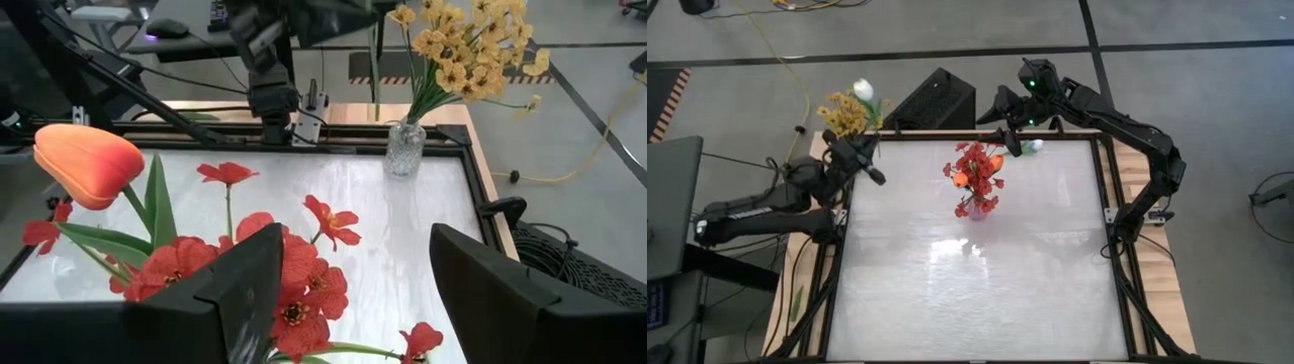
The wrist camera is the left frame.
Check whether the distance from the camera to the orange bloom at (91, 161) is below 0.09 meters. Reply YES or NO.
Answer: NO.
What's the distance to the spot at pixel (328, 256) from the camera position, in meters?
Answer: 0.502 meters.
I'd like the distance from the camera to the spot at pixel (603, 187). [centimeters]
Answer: 168.0 centimeters.
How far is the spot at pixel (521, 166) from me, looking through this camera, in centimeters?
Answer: 180.5 centimeters.
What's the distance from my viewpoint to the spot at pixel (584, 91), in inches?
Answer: 91.1 inches.
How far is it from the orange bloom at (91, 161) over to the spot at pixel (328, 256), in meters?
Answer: 0.393 meters.
